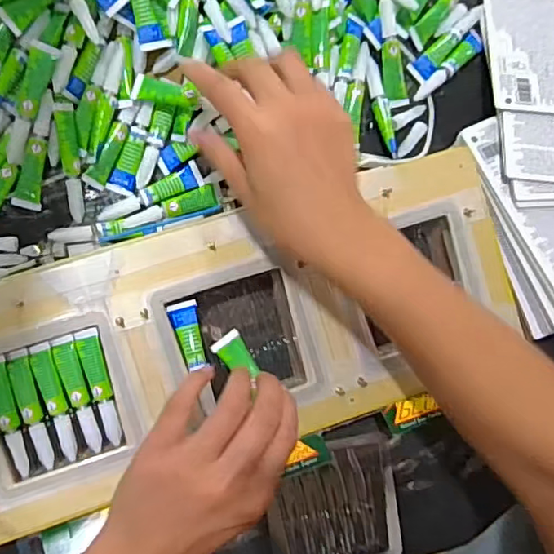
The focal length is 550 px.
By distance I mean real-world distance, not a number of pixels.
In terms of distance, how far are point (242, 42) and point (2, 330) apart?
0.873 feet

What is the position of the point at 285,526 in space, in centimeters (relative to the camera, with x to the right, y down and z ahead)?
(0.6, 19.3, 42.5)

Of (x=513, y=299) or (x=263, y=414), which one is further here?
(x=513, y=299)

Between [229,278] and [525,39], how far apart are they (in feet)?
1.021

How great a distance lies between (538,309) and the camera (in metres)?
0.452

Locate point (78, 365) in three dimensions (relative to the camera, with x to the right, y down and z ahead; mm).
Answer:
(-136, 61, 364)

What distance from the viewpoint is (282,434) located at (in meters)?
0.307

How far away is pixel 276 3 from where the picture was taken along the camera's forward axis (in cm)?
42.1

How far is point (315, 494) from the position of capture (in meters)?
0.437

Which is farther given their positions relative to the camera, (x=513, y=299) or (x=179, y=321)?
(x=513, y=299)

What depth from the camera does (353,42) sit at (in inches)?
17.62

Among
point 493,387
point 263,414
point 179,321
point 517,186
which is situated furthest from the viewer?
point 517,186

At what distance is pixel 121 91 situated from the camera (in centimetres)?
39.3

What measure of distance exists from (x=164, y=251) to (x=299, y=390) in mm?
139

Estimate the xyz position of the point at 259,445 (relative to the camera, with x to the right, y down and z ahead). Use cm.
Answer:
(-1.0, 9.0, 29.4)

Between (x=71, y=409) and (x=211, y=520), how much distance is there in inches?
5.40

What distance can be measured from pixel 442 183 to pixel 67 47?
28.8cm

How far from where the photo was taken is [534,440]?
329 millimetres

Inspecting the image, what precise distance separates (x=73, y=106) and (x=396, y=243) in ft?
0.800

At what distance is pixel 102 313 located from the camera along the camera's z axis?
14.40 inches

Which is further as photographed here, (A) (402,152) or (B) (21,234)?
(A) (402,152)

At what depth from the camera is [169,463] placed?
28.3 cm

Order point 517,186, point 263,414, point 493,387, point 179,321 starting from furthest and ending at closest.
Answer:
1. point 517,186
2. point 179,321
3. point 493,387
4. point 263,414
